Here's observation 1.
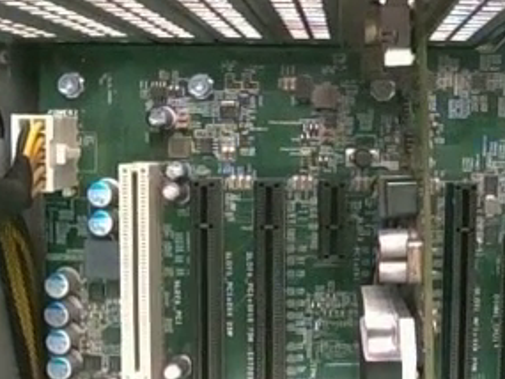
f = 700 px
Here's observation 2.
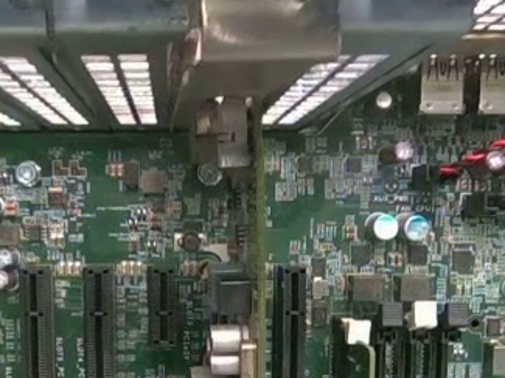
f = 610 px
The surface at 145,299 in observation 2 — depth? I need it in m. approximately 0.20 metres
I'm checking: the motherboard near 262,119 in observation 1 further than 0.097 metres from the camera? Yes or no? yes
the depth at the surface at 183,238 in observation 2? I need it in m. approximately 0.20 metres
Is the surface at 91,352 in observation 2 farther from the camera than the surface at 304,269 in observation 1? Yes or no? no
